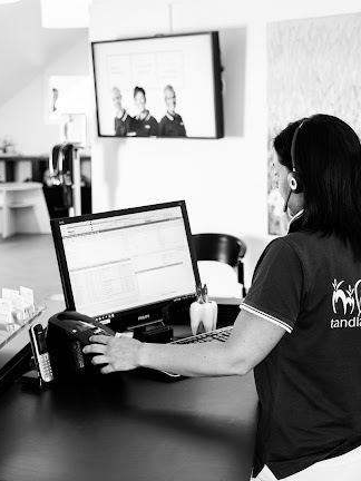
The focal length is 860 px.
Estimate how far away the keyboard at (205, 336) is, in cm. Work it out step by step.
Edges: (170, 343), (232, 327)
True span ≈ 20.5 cm
Span in the image = sqrt((232 - 170)^2 + (343 - 327)^2) = 64 px
Distance from the camera = focal length * true span / span in the image = 860 * 20.5 / 64 = 275.5 cm
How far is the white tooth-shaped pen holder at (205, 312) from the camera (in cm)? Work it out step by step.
Edges: (202, 284), (206, 332)
True span ≈ 16.2 cm
Span in the image = sqrt((206 - 202)^2 + (332 - 284)^2) = 48 px
Distance from the camera = focal length * true span / span in the image = 860 * 16.2 / 48 = 290.2 cm
